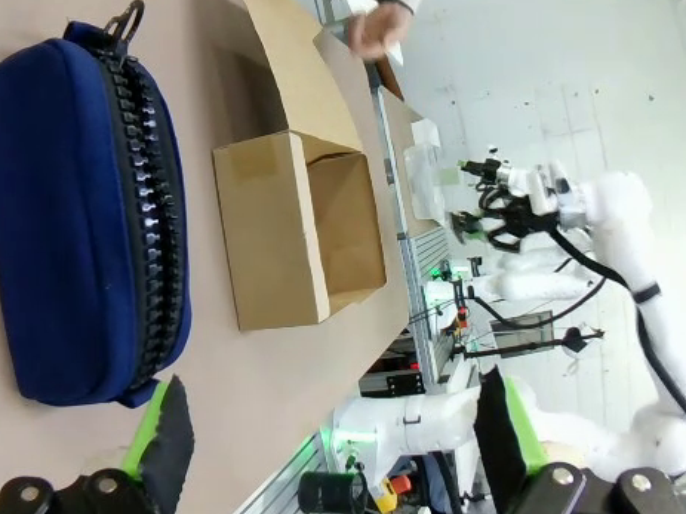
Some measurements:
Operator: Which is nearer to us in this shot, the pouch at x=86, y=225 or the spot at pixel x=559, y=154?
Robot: the pouch at x=86, y=225
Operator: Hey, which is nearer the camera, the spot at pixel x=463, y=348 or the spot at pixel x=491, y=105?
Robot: the spot at pixel x=463, y=348
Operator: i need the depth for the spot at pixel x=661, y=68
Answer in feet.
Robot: 9.5 ft
